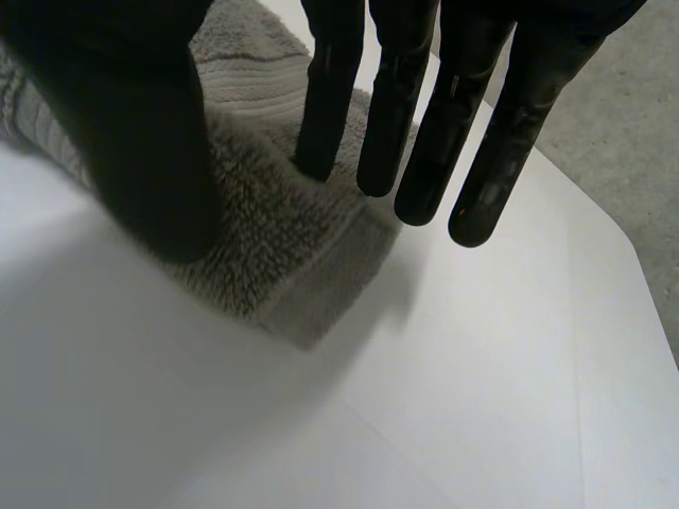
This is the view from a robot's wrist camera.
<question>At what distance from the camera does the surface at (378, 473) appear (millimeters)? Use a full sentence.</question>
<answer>The surface at (378, 473) has a depth from the camera of 142 millimeters.</answer>
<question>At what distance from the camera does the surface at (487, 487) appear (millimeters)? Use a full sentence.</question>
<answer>The surface at (487, 487) has a depth from the camera of 167 millimeters.</answer>
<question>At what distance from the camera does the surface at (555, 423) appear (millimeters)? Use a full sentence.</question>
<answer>The surface at (555, 423) has a depth from the camera of 214 millimeters.</answer>
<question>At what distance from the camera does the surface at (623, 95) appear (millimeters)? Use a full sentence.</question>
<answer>The surface at (623, 95) has a depth from the camera of 505 millimeters.</answer>
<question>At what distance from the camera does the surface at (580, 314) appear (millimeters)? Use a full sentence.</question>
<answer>The surface at (580, 314) has a depth from the camera of 300 millimeters.</answer>
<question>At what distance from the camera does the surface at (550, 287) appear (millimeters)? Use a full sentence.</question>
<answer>The surface at (550, 287) has a depth from the camera of 297 millimeters.</answer>
